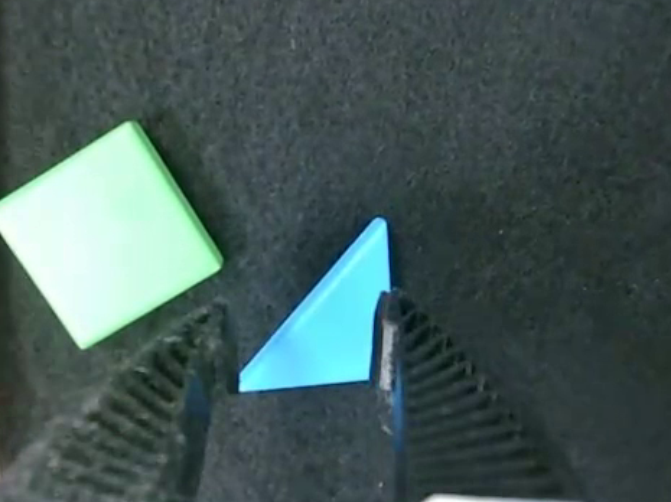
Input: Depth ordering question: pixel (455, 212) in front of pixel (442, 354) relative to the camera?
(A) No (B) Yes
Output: A
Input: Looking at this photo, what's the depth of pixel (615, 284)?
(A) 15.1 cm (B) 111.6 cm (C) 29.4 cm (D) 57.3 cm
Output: A
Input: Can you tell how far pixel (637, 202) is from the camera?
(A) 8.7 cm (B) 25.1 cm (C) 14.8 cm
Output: C
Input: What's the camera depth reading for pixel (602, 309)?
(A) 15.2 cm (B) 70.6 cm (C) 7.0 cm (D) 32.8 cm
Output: A
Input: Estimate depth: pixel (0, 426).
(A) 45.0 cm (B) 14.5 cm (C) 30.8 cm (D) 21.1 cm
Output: B
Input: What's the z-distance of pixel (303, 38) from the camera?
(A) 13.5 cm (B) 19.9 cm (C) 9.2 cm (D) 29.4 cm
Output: A
